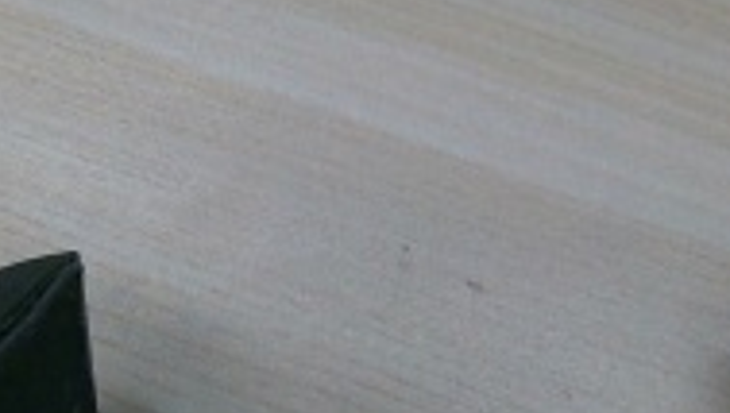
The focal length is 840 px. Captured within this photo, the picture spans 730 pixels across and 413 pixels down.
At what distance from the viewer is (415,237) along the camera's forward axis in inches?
4.48

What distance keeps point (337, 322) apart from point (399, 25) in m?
0.051

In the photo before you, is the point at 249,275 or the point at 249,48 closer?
the point at 249,275

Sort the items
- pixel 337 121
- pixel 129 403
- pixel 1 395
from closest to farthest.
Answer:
1. pixel 1 395
2. pixel 129 403
3. pixel 337 121

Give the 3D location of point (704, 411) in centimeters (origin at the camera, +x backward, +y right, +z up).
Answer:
(-10.2, 4.2, -2.5)

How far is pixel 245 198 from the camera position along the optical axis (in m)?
0.117

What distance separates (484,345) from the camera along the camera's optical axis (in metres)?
0.106

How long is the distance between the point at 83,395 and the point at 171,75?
0.055 meters

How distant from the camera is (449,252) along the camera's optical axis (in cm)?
11.3

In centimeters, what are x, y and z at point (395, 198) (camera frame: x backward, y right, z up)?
(-11.7, 0.4, 0.1)

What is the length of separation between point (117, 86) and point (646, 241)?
0.080 metres

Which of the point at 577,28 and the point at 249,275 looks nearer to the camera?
the point at 249,275

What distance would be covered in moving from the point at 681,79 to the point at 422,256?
5.0 cm

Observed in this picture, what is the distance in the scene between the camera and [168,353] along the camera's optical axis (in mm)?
105

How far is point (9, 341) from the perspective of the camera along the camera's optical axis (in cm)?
7.0

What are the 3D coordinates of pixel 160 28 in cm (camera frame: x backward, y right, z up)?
(-13.3, -3.2, 2.8)

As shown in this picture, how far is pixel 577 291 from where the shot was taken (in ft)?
0.360

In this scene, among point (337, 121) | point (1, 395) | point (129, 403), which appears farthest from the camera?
point (337, 121)

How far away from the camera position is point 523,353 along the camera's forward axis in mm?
105

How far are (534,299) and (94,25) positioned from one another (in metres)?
0.080

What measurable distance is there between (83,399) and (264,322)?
0.081ft

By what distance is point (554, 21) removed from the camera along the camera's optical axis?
13.4 centimetres

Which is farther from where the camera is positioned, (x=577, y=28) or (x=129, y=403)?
(x=577, y=28)
